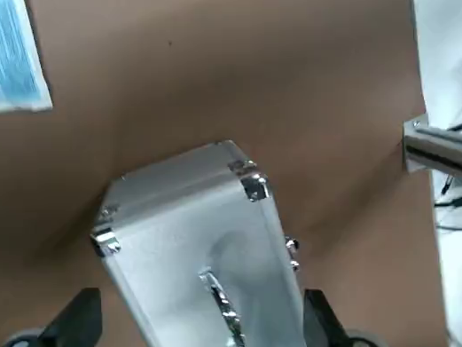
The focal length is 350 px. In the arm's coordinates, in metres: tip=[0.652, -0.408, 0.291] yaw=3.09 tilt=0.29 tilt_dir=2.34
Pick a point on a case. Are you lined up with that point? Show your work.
Case: at (203, 256)
Where the gripper would land: (169, 151)
Error right in the image ≈ 0.017 m
Error up in the image ≈ -0.059 m
Image right, in the arm's axes = (cos(yaw), sin(yaw)) = (cos(3.09), sin(3.09)) = (-0.999, 0.052)
Image up, in the arm's axes = (-sin(yaw), cos(yaw)) = (-0.052, -0.999)
Move = error right × image right + error up × image up = 0.017 × (-0.999, 0.052) + (-0.059) × (-0.052, -0.999) = (-0.014, 0.060) m
Target = tip + move = (0.652, -0.408) + (-0.014, 0.060) = (0.638, -0.348) m
Length of the move = √((-0.014)² + 0.060²) = 0.062 m
Lined up (within 0.02 m)? 0.062 ≥ 0.02, so no
